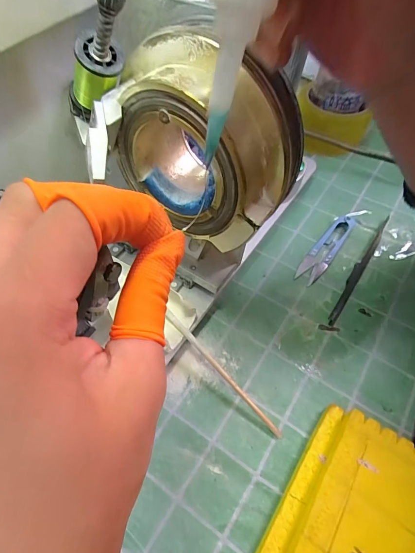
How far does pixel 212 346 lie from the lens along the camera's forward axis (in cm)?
29.0

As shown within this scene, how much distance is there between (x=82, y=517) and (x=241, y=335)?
22.9cm

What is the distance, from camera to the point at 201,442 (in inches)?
9.38

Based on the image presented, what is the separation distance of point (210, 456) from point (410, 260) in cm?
28.6

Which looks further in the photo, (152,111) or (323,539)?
(323,539)

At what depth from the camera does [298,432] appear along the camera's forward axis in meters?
0.253

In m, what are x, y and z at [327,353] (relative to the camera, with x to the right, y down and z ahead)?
(0.106, 0.071, 0.296)

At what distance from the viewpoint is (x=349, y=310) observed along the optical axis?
0.324 meters

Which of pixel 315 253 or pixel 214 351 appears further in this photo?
pixel 315 253

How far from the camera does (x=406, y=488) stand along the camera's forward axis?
0.711 feet

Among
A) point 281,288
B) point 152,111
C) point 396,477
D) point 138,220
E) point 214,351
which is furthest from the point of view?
point 281,288

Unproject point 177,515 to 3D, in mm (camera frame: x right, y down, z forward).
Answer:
(-22, 171, 211)

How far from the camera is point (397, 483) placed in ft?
0.715

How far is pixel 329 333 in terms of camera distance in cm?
30.7

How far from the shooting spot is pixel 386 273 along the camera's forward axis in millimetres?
352

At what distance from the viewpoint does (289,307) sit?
321 millimetres

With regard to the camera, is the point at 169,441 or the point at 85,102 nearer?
the point at 85,102

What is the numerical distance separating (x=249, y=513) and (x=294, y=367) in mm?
120

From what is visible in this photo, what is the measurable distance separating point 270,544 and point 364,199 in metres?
0.368

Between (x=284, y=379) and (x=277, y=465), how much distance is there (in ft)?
0.224

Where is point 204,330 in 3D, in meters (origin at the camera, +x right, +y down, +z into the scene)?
(-0.005, 0.053, 0.298)

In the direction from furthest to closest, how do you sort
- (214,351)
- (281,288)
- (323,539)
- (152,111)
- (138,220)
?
1. (281,288)
2. (214,351)
3. (323,539)
4. (152,111)
5. (138,220)

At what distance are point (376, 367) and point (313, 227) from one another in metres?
0.165
